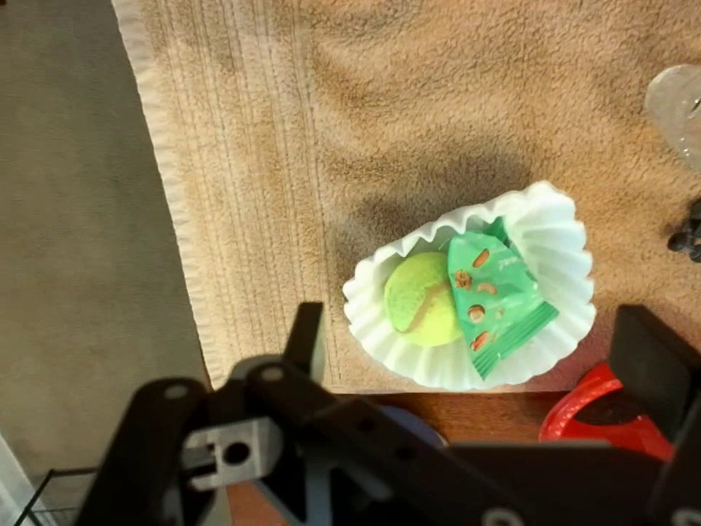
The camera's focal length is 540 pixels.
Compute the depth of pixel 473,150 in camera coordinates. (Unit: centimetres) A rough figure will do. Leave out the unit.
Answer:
34
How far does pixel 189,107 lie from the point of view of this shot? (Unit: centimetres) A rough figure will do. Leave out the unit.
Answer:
34
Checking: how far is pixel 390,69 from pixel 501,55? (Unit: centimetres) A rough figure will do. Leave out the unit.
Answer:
7
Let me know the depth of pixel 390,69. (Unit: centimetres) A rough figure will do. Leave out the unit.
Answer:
32
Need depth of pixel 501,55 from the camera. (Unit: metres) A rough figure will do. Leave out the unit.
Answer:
0.31
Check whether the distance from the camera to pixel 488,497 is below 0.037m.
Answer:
no
